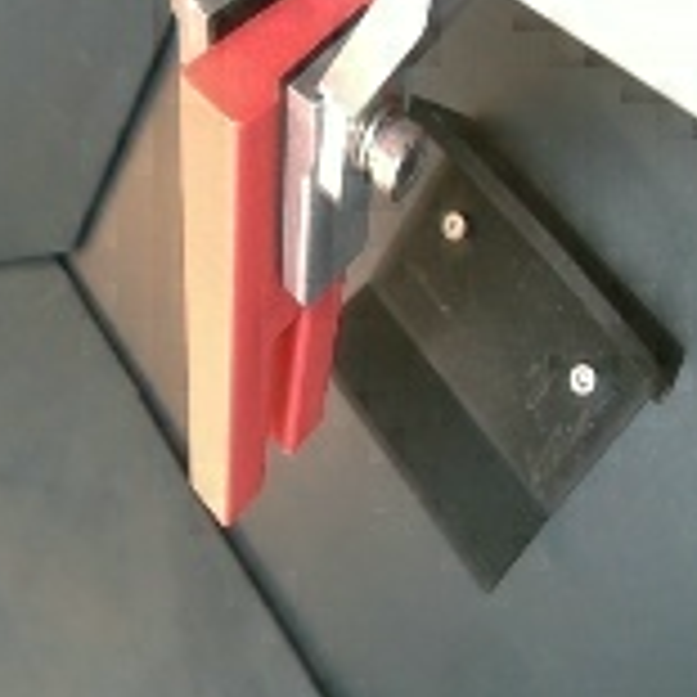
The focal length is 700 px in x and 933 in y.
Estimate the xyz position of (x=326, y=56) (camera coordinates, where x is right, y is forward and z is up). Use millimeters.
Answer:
(-4, 118, 37)

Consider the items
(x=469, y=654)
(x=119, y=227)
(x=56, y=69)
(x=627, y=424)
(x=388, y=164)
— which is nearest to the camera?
(x=388, y=164)

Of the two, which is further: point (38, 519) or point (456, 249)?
point (38, 519)

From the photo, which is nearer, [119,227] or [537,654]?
[537,654]

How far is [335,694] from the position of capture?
400mm

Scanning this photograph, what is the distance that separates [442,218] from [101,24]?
0.718 ft

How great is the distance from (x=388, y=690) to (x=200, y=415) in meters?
0.268

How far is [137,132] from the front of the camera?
0.430 metres

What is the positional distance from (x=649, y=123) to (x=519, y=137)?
52 mm

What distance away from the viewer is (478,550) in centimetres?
32.0

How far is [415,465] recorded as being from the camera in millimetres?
330

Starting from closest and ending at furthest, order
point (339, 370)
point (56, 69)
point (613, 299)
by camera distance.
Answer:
point (613, 299), point (339, 370), point (56, 69)

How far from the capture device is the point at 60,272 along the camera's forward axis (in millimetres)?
462

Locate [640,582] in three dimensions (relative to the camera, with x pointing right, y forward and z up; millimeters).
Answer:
(126, 325, -77)

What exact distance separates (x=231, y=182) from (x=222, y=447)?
0.057m

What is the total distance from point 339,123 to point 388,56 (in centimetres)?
1.1

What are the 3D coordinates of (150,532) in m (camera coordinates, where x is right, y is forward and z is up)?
(-0.119, 0.410, -0.083)

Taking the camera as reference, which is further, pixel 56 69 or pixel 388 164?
pixel 56 69

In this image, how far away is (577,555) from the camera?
0.336m

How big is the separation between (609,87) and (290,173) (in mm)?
235

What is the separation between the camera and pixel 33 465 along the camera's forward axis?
416mm

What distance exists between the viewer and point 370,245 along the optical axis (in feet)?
1.199

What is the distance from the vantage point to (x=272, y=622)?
402mm
